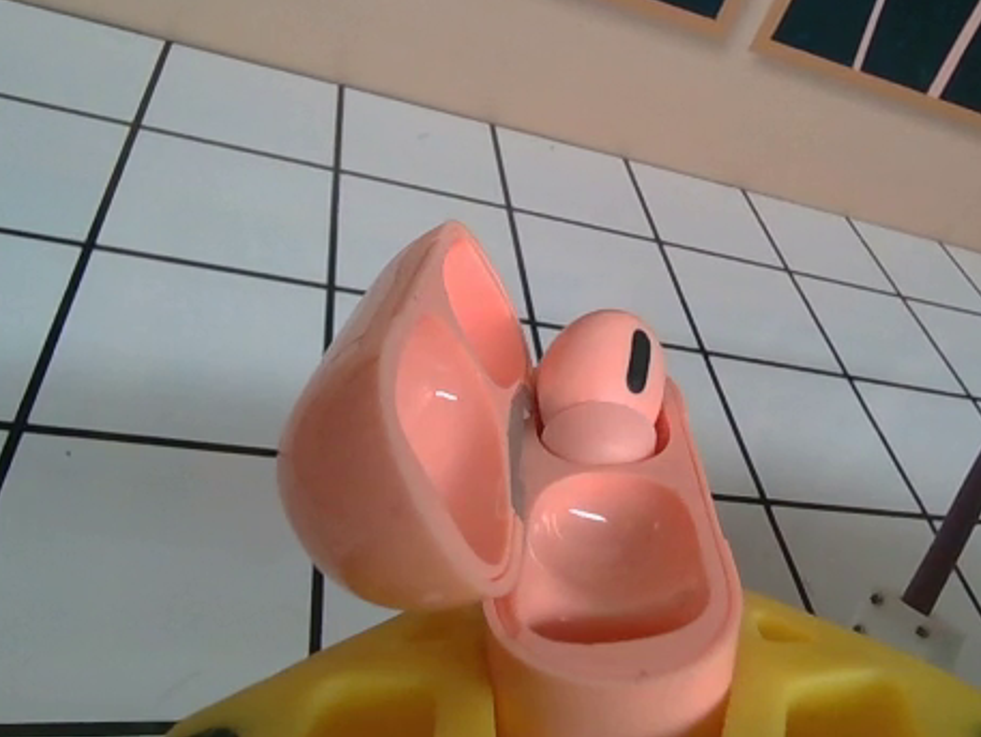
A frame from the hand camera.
- the lid at (402, 437) camera range: 2.5 inches
- far object the earbud at (602, 377) vs the coral charging case at (426, 495): The earbud
- width of the earbud at (602, 377): 0.6 inches
